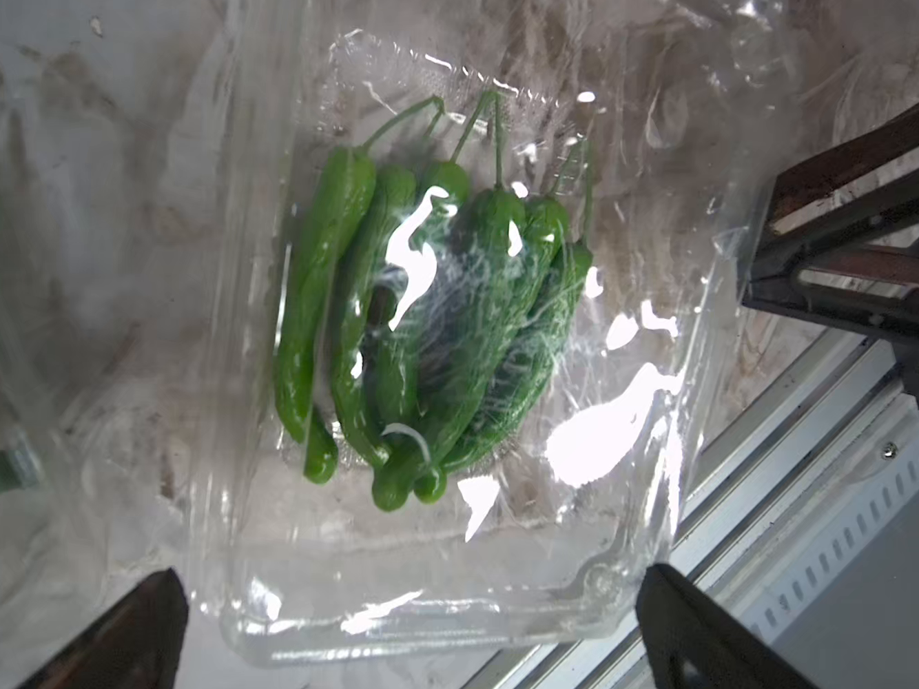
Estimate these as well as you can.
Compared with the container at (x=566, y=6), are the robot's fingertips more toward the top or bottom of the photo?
The robot's fingertips are nearer the bottom of the photo than the container at (x=566, y=6).

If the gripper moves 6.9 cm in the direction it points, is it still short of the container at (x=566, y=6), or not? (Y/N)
Y

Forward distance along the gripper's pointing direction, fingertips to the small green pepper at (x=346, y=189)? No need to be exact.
Projected onto the approach axis, the distance from the fingertips to the small green pepper at (x=346, y=189) comes to 0.08 m.

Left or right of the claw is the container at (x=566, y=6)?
In this image, the container at (x=566, y=6) sits on the gripper's right.

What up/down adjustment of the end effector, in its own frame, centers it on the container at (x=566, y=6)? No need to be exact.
For the arm to point straight at the container at (x=566, y=6), its up/down shift in the gripper's frame is 0.11 m up.

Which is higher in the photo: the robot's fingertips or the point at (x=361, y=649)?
The robot's fingertips are higher in the photo.

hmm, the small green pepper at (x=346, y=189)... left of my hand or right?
To grasp the small green pepper at (x=346, y=189), the jaws have to slide left.

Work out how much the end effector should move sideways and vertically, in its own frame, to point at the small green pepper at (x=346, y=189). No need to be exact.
The alignment correction needed for the small green pepper at (x=346, y=189) in the gripper frame is 0.02 m left and 0.06 m up.

